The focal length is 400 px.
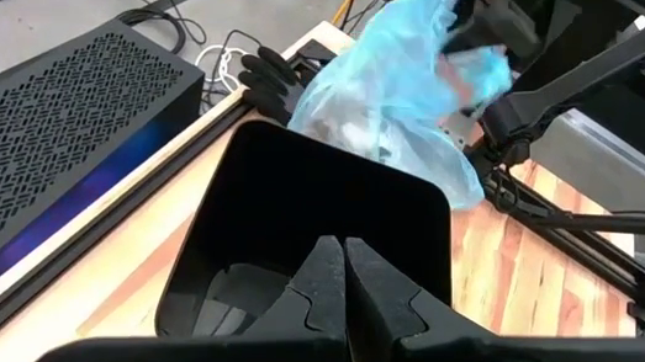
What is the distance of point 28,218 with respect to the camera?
58.4 cm

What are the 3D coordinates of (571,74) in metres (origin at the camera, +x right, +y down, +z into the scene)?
(0.359, -0.154, 0.588)

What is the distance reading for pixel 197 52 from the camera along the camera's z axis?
1.692 metres

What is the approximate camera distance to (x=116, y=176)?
0.734 m

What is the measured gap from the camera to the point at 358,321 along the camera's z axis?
8.3 cm

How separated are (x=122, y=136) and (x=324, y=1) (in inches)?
71.90

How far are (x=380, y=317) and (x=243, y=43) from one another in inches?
75.04

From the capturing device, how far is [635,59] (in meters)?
0.536

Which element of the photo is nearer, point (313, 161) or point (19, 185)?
point (313, 161)

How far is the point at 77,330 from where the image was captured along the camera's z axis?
0.394 metres

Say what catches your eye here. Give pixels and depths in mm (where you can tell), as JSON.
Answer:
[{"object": "black perforated box", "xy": [22, 149], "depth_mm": 641}, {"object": "filled light-blue bag", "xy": [391, 88]}]

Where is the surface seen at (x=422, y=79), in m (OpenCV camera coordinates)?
(0.118, -0.121, 0.482)

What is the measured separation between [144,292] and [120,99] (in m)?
0.474

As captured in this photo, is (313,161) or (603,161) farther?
(603,161)

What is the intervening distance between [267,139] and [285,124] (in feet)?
0.965

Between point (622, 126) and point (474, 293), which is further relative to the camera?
point (622, 126)

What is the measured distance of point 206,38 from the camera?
1.759 metres

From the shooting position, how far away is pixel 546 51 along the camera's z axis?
91.3 cm
